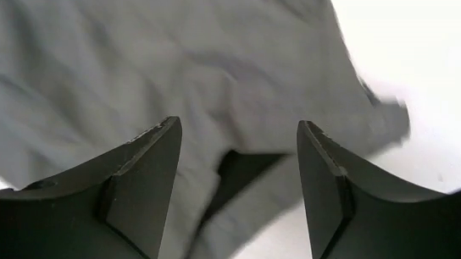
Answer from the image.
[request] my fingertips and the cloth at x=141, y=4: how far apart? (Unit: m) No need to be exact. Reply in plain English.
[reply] The gap from the gripper tips to the cloth at x=141, y=4 is around 0.25 m.
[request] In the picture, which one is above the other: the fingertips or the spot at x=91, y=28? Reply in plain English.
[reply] The spot at x=91, y=28 appears above the fingertips in the picture.
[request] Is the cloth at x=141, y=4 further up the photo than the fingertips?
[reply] Yes.
